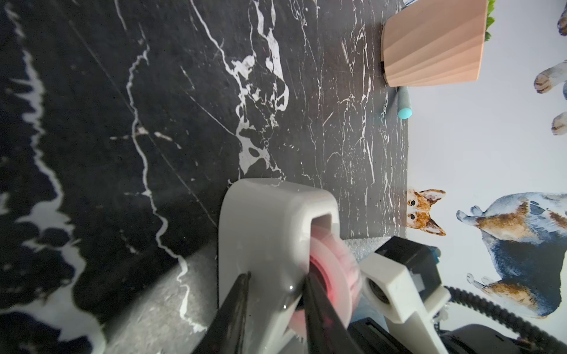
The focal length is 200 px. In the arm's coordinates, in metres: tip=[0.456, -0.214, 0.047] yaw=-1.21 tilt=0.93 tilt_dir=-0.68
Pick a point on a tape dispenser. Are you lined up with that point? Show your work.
Tape dispenser: at (260, 221)
Where the gripper would land if lowered straight down: (277, 284)
Gap right in the picture: about -0.005 m
Gap up in the picture: about 0.029 m
Picture right, in the arm's axes = (cos(yaw), sin(yaw)) = (cos(-1.21), sin(-1.21)) = (0.353, -0.936)
Picture up, in the arm's axes = (-sin(yaw), cos(yaw)) = (0.936, 0.353)
Move = gap right * picture right + gap up * picture up = -0.005 * (0.353, -0.936) + 0.029 * (0.936, 0.353) = (0.025, 0.015) m
Target = tip + move = (0.456, -0.214) + (0.025, 0.015) = (0.481, -0.199) m
Length of the move = sqrt(0.025^2 + 0.015^2) = 0.029 m
Lined up (within 0.02 m)? 0.029 >= 0.02, so no
